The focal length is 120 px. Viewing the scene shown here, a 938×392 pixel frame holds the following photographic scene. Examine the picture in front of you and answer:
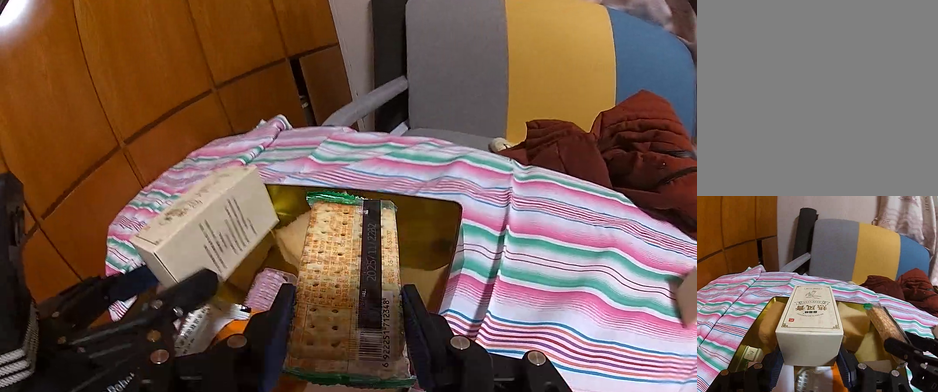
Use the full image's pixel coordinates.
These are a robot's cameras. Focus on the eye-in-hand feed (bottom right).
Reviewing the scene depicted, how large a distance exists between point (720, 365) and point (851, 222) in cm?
112.0

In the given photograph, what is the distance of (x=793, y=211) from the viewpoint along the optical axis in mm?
1059

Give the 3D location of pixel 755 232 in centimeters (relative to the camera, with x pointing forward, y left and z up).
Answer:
(86.0, 53.8, 57.7)

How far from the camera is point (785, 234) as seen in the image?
1.22 meters

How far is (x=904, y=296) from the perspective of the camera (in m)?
0.46

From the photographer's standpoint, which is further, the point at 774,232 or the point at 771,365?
the point at 774,232

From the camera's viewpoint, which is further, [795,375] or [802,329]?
[795,375]

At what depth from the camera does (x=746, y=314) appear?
28.0 centimetres

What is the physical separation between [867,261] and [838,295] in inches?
25.71

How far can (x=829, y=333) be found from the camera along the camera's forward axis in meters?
0.08

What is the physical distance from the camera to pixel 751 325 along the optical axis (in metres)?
0.19

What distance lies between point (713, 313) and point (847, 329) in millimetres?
380

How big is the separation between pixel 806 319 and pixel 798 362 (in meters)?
0.04

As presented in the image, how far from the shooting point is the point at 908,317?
0.31 m

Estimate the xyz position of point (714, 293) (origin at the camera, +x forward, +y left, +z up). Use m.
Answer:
(0.369, 0.444, 0.024)

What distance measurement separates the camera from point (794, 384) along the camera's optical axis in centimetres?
10.2

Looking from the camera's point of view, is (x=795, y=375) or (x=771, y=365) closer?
(x=771, y=365)
